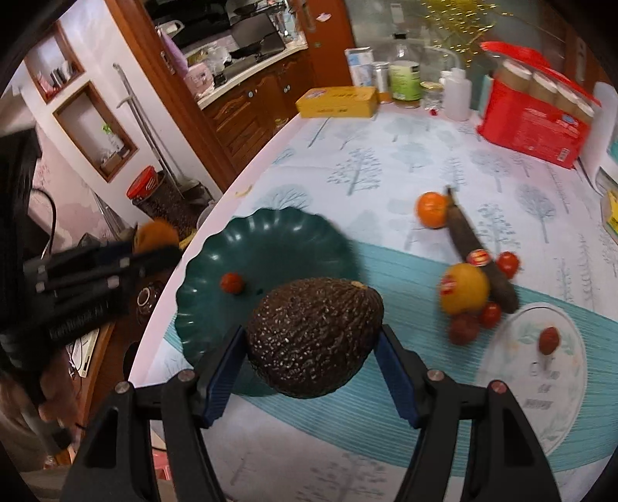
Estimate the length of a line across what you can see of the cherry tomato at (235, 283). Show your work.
Physical size ≈ 3.3 cm
Endpoints: (219, 283), (246, 283)
Size in the image = 246 - 219 = 27 px
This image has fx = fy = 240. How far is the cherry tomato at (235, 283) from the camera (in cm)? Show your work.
Distance = focal length * physical size / size in the image = 240 * 3.3 / 27 = 29.3 cm
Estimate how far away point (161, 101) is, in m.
0.726
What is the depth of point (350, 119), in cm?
45.5
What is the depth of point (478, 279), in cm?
18.4
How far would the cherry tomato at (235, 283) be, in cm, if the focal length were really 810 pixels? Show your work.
Distance = focal length * physical size / size in the image = 810 * 3.3 / 27 = 99.0 cm
